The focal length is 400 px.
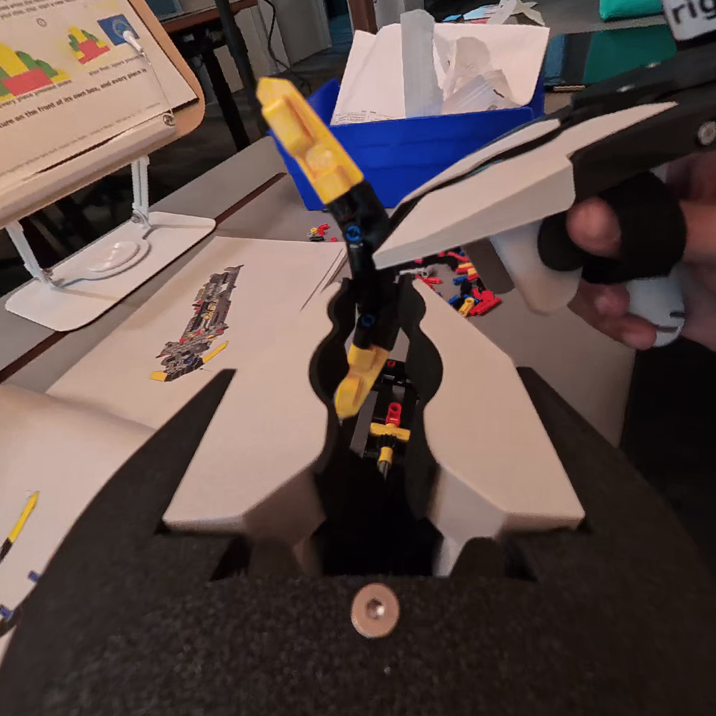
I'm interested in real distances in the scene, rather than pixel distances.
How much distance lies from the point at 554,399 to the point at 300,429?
5.4 cm

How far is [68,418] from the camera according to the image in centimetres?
30.0

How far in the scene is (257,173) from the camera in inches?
25.33

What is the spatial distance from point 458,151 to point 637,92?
0.28m

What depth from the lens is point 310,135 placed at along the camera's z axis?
0.12 metres

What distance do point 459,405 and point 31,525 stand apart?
0.29m

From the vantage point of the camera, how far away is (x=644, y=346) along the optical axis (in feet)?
0.58

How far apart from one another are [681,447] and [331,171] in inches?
8.56

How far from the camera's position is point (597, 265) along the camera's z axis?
0.449 ft

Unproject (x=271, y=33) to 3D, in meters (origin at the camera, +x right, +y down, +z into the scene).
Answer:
(-0.945, -3.632, 4.317)

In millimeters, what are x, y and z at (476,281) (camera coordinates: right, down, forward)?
(107, -69, 348)

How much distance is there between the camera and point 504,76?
400 mm

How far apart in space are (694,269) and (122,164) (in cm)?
48.8

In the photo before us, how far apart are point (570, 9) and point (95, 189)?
2543 millimetres

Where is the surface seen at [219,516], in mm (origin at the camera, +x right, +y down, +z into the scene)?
(-22, 25, 67)

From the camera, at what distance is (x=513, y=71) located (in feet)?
1.43

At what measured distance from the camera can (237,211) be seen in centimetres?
56.0

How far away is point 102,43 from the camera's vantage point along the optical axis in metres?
0.40
